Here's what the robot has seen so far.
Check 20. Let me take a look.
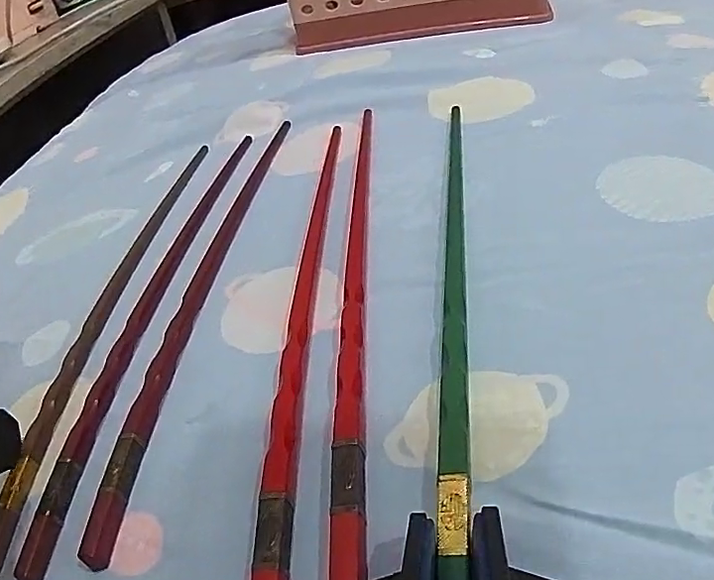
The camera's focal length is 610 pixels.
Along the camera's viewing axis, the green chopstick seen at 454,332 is 16.6 cm out.
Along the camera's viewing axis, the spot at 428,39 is 37.9 cm out.
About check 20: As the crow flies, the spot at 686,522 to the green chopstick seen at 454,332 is 8.0 cm.
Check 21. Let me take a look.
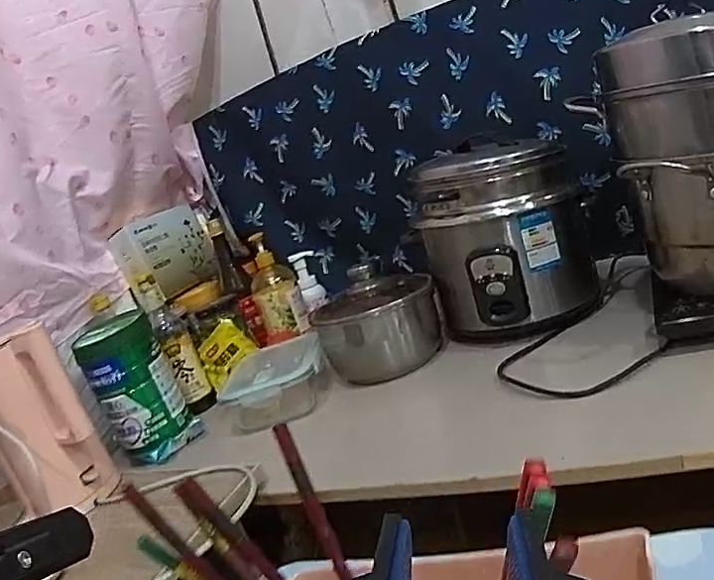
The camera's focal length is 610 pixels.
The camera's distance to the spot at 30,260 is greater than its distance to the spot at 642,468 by 41.0 cm.
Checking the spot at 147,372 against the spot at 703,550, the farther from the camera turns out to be the spot at 147,372.
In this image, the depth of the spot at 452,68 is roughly 100.7 cm.
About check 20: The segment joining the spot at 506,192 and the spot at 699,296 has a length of 8.4 cm.
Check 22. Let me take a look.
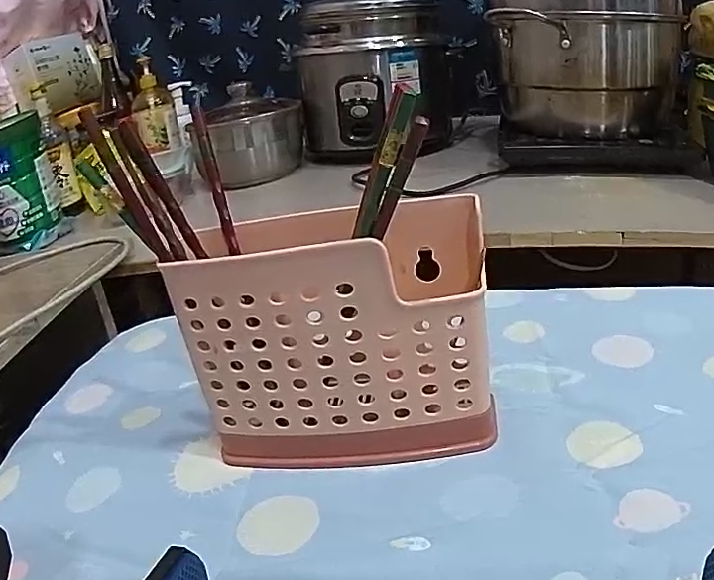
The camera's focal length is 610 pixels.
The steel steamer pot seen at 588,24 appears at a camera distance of 67.7 cm.
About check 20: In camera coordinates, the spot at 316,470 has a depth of 14.5 cm.
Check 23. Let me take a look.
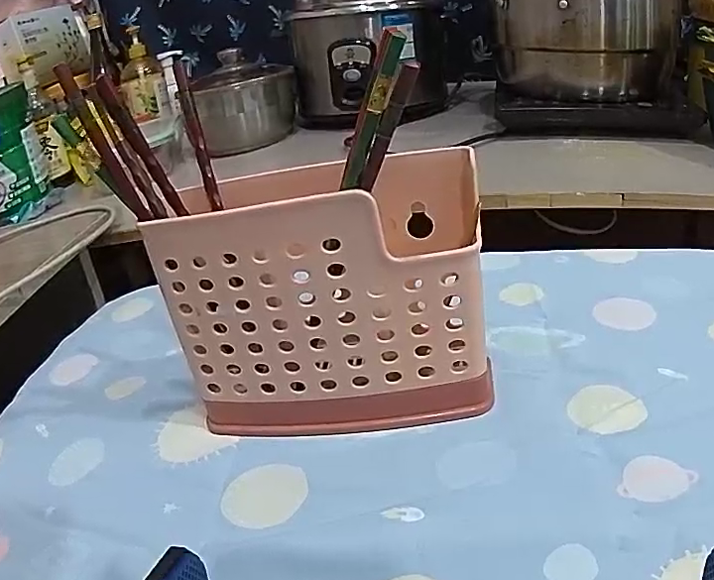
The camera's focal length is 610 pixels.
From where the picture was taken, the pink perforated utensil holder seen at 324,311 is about 32.9 cm away.
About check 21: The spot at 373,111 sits 109.7 cm from the camera.
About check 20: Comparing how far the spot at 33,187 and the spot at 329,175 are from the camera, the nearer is the spot at 329,175.
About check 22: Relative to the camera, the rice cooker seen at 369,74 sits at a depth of 86.6 cm.
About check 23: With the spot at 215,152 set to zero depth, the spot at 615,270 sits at -42.0 cm.
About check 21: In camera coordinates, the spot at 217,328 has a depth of 102.6 cm.
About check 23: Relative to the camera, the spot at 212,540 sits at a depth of 29.9 cm.
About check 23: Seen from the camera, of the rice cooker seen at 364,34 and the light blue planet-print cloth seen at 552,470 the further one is the rice cooker.
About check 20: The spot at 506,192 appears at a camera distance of 21.8 cm.
